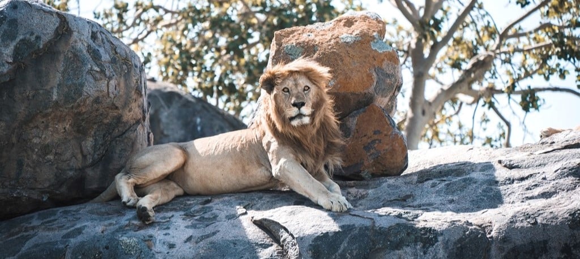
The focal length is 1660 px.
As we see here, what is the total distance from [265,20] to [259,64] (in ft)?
2.87

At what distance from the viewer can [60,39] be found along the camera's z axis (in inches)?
575

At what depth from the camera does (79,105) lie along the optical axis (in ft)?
48.6

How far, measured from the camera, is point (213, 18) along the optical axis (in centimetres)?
2983

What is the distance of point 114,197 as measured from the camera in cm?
1591

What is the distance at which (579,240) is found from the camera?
1202cm

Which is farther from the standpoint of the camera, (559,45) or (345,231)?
(559,45)

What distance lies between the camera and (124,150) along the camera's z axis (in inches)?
642

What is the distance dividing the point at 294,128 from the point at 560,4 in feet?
44.0

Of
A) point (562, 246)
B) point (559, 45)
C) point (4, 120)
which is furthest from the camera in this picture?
point (559, 45)

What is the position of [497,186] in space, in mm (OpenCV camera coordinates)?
(1729, 479, 13828)

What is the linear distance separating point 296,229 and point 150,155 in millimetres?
3384

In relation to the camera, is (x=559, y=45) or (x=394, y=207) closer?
(x=394, y=207)

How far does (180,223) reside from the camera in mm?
13828

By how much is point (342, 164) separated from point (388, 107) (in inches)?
61.8

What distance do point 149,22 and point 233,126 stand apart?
3632 millimetres

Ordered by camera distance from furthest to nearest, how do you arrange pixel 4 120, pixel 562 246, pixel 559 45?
pixel 559 45 > pixel 4 120 > pixel 562 246

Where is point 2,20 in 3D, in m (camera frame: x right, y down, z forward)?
(-2.40, -0.92, 13.88)

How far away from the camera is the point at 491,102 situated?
27.2 m

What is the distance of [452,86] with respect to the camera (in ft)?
100

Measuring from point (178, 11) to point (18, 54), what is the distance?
688 inches

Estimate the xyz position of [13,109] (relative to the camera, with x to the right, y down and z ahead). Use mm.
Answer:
(-2363, -172, 14180)

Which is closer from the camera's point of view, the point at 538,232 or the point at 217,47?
the point at 538,232
